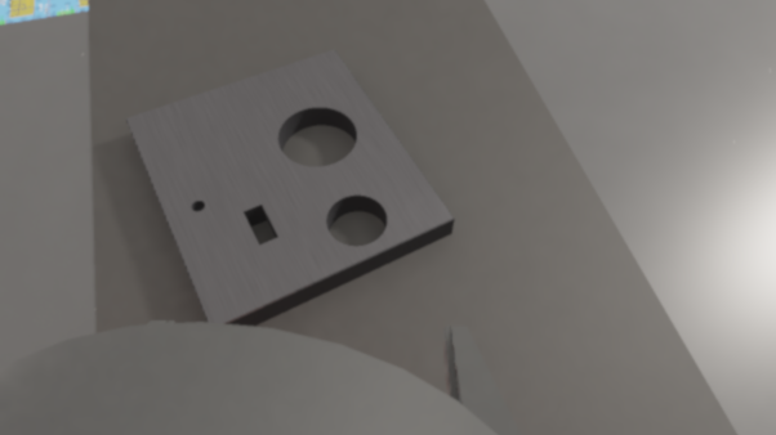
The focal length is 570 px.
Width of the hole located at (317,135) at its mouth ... 0.038 metres
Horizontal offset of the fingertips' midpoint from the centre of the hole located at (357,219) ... 0.089 metres
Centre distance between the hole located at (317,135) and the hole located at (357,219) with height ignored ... 0.053 metres
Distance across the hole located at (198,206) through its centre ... 0.006 metres
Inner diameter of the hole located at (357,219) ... 0.027 metres
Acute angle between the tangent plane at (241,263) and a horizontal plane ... 0°
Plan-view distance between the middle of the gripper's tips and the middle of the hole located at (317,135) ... 0.139 metres
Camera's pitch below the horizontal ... 57°
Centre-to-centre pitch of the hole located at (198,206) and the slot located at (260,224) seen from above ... 0.030 metres
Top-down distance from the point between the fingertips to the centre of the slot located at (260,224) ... 0.095 metres
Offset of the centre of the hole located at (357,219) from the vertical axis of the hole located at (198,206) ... 0.071 metres
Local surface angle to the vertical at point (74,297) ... 90°
